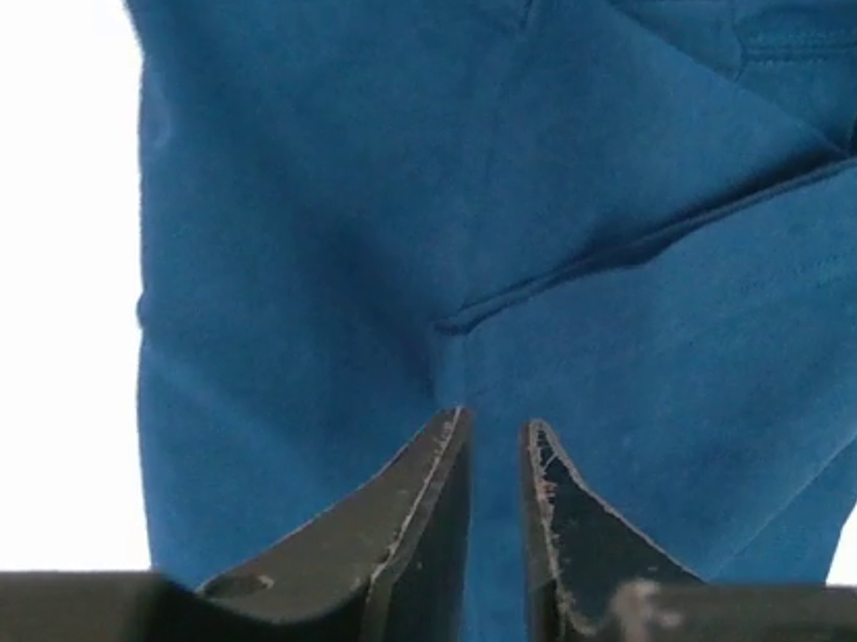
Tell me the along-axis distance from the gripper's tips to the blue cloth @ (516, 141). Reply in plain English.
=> Estimated 7.8 centimeters.
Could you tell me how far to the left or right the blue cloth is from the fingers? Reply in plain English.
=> Estimate: 0.3 centimeters to the right.
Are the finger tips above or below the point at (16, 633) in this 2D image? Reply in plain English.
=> In the 2D image, the finger tips are above the point at (16, 633).
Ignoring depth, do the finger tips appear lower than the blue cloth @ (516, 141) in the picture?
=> Yes.
